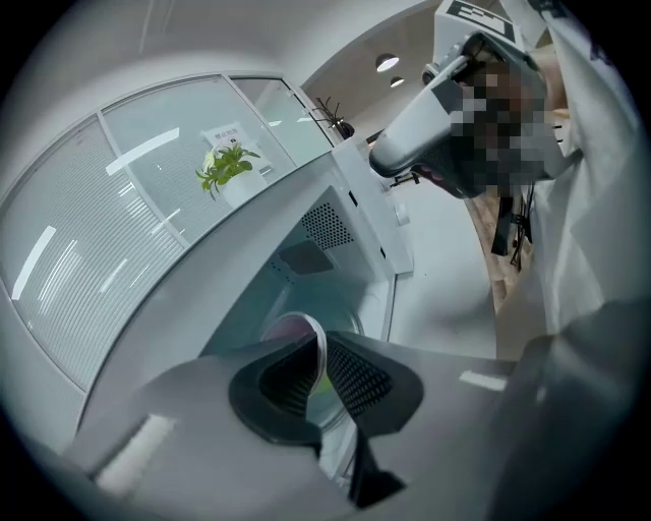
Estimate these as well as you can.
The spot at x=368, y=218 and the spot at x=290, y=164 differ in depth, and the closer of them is the spot at x=368, y=218.
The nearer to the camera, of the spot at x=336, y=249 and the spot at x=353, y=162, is the spot at x=353, y=162.
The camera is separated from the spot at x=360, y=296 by 25.8 centimetres.
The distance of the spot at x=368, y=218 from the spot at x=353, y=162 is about 8.2 centimetres.
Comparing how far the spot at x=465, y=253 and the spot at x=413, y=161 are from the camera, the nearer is the spot at x=413, y=161.
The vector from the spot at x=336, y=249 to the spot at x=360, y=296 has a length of 9.5 centimetres.
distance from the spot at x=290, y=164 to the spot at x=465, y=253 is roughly 143.8 centimetres
